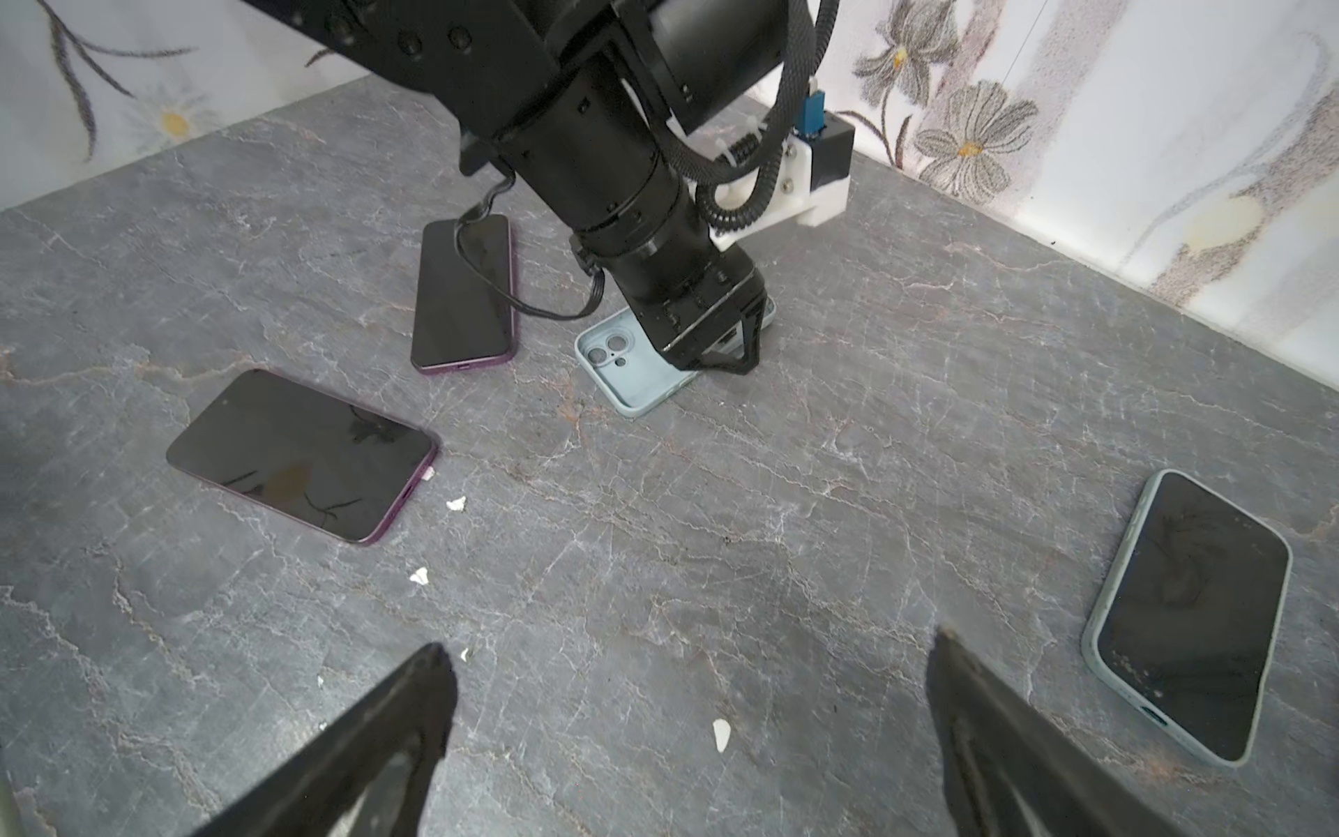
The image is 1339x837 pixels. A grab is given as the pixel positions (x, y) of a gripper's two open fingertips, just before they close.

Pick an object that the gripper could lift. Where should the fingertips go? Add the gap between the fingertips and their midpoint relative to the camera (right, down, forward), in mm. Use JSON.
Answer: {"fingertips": [[407, 296], [525, 278]], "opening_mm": 90, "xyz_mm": [-174, -85, 374]}

